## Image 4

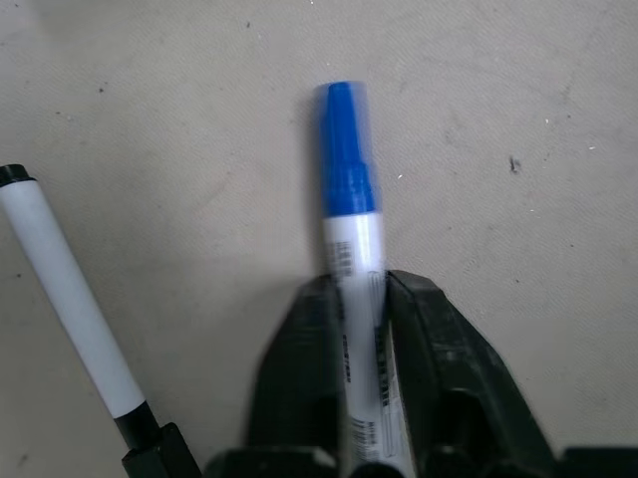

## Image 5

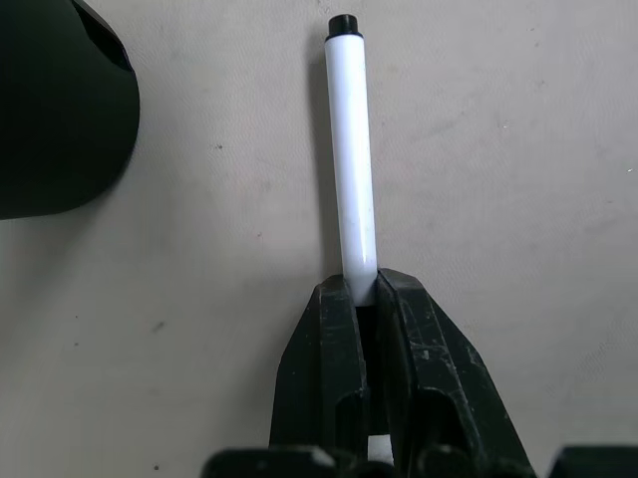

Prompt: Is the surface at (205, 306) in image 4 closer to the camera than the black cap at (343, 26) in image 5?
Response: No

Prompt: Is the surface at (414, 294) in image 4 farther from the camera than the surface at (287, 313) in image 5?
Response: No

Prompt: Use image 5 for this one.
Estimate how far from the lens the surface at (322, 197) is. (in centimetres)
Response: 10.6 cm

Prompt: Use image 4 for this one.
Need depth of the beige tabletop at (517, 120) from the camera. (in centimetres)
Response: 11.1 cm

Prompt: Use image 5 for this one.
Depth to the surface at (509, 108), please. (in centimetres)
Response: 10.4 cm

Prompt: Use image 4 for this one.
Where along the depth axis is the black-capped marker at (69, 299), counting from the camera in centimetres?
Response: 10.6 cm

